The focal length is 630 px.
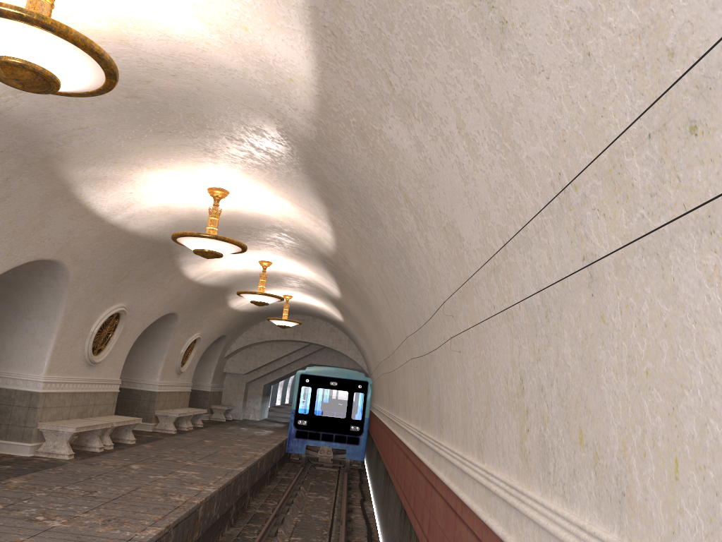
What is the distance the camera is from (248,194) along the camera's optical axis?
27.9ft

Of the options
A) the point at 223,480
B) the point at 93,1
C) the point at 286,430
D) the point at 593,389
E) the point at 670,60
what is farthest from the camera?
the point at 286,430

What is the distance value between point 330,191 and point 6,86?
3.01 m

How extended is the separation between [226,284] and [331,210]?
8658 millimetres

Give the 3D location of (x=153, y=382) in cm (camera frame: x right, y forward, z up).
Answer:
(-522, 1573, -279)

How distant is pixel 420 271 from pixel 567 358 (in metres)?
2.83

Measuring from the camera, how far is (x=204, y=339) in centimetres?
1851

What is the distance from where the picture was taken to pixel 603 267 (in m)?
1.71

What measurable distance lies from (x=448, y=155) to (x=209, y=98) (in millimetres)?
3369

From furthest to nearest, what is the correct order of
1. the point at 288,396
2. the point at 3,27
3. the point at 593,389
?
the point at 288,396 > the point at 3,27 > the point at 593,389

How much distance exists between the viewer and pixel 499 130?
2.26 m

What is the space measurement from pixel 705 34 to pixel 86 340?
11453 millimetres

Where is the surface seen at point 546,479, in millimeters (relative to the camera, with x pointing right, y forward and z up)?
(678, 2289, -763)

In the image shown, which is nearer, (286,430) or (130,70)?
(130,70)

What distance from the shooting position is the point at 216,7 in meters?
4.06

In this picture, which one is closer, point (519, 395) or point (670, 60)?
point (670, 60)

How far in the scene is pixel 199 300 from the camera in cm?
1533

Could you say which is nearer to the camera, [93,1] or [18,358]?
[93,1]

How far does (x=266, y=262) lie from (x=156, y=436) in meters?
5.06

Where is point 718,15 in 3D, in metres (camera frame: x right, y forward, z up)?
(0.61, 1.07, 0.44)

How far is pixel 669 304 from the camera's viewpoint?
54.7 inches

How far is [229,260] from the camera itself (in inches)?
511

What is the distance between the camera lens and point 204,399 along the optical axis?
21536 millimetres
